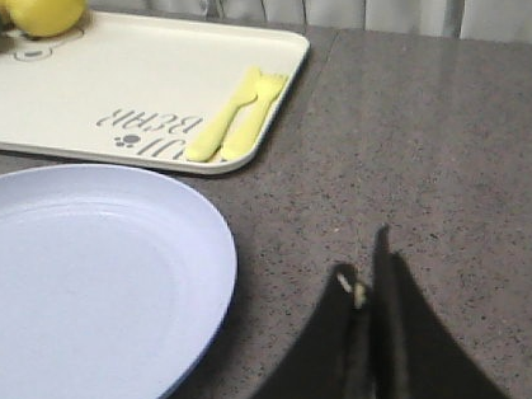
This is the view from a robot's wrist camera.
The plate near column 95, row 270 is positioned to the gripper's left.
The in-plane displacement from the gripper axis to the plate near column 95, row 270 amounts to 6.5 inches left and 5.6 inches down.
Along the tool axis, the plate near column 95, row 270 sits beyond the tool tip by 9.3 inches.
